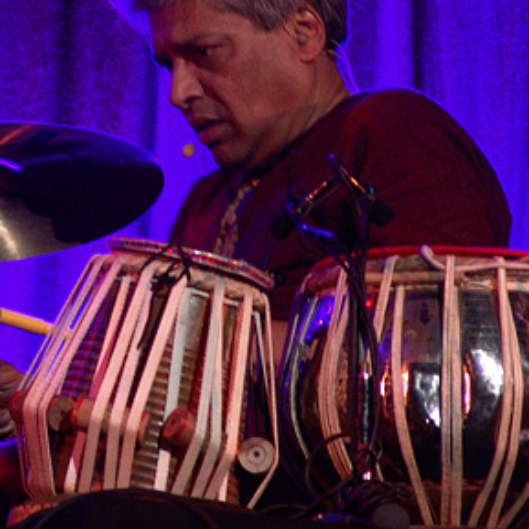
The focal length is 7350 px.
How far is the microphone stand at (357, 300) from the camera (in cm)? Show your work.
Edges: (328, 163), (377, 469)
Physical span ≈ 32.7 cm
Apparent span = √((377 - 328)² + (469 - 163)²) = 310 px
Depth = focal length · physical span / apparent span = 7350 · 32.7 / 310 = 775.3 cm
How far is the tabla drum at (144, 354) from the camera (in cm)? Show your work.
Edges: (10, 404), (276, 404)
Physical span ≈ 28.3 cm
Apparent span = 276 - 10 = 266 px
Depth = focal length · physical span / apparent span = 7350 · 28.3 / 266 = 782.0 cm
